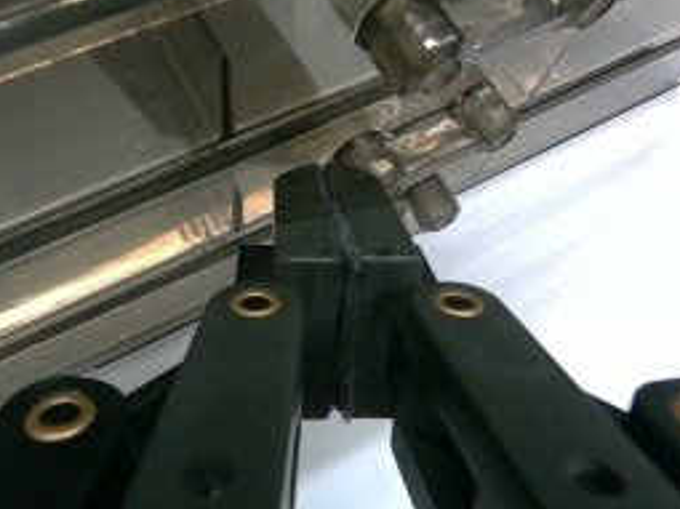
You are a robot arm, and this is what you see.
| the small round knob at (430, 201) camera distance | 5 inches |
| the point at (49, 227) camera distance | 3 inches |
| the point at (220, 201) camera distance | 3 inches |
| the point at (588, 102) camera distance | 6 inches |
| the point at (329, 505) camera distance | 5 inches |
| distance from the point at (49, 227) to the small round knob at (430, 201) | 3 inches |
